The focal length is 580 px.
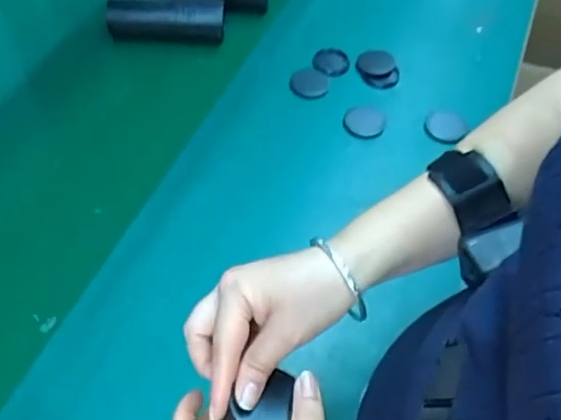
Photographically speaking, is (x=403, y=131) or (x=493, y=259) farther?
(x=403, y=131)

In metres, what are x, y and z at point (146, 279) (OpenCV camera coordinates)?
(-0.156, 0.080, 0.662)

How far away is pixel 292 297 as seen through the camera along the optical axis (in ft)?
1.149

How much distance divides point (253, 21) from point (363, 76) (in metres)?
0.203

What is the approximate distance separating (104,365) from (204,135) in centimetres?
29.5

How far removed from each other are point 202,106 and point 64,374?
0.564m

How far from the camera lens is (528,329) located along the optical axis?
20.1cm

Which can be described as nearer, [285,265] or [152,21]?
[285,265]

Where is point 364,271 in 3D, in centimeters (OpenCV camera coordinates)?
(5.1, 3.8, 36.1)

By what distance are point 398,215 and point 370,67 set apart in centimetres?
48.1

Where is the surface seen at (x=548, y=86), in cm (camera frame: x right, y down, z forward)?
(17.7, -8.2, 39.2)

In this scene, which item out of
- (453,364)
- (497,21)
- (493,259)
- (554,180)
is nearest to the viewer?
(554,180)

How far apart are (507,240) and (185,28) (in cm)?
59.1

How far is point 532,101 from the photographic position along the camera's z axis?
38.7cm

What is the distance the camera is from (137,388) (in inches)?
23.11

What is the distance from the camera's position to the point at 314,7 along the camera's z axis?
95.3 centimetres

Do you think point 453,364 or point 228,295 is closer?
point 453,364

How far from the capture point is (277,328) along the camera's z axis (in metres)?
0.349

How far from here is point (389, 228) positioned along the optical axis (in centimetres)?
36.6

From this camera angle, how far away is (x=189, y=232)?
683 mm

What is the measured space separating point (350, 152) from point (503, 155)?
347 mm

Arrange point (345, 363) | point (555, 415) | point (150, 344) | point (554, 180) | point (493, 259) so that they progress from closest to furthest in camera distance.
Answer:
point (555, 415) → point (554, 180) → point (493, 259) → point (345, 363) → point (150, 344)

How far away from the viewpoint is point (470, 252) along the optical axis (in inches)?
13.85
